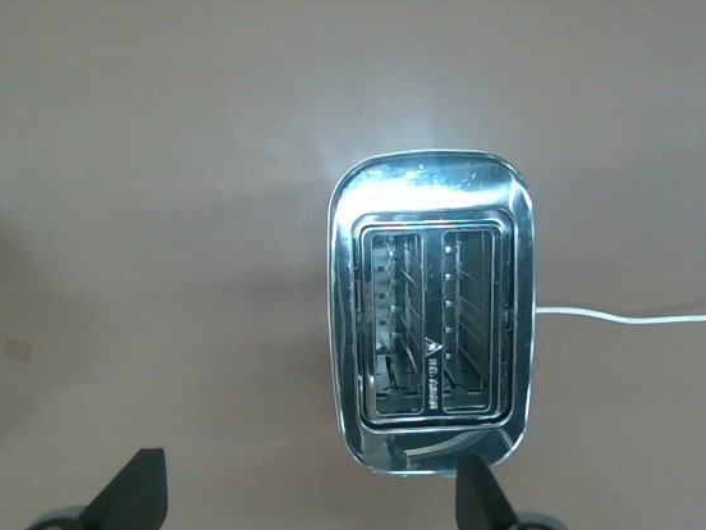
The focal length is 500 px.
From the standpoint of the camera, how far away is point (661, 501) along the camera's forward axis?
23.10 inches

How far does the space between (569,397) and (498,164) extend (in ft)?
1.12

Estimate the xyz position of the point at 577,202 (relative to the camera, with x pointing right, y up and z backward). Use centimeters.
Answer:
(24.5, 6.8, -54.4)

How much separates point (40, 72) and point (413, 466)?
539 millimetres

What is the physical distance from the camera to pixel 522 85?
0.53 m

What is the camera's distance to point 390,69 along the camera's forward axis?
525 mm

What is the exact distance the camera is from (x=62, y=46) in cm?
51.7

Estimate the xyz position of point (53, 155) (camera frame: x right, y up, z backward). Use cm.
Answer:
(-32.2, 11.8, -52.9)

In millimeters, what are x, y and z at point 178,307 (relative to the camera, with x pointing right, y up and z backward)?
(-196, -48, -551)

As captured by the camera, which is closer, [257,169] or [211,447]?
[257,169]

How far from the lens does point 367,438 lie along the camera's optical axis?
38.0cm

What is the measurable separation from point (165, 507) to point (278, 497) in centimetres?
43.8

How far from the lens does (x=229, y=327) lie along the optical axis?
21.82 inches

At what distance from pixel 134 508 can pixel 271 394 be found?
446mm

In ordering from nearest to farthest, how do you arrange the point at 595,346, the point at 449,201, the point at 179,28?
the point at 449,201, the point at 179,28, the point at 595,346

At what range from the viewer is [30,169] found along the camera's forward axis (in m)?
0.53

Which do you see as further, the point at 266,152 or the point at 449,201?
the point at 266,152

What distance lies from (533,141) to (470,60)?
109 millimetres

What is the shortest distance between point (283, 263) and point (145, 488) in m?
0.41

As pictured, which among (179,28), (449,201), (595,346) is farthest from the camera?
(595,346)

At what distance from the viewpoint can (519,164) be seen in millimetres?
538

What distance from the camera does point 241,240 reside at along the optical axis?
54.3 cm

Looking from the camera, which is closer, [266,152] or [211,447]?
[266,152]
